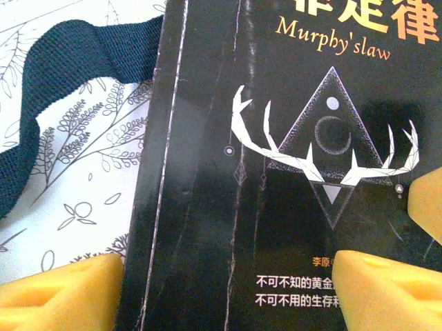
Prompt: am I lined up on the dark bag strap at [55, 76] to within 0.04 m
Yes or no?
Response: no

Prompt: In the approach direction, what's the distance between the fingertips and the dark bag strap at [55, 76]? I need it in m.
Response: 0.029 m

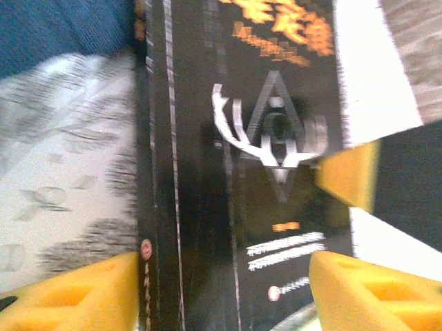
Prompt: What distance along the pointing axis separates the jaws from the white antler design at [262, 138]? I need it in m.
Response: 0.056 m

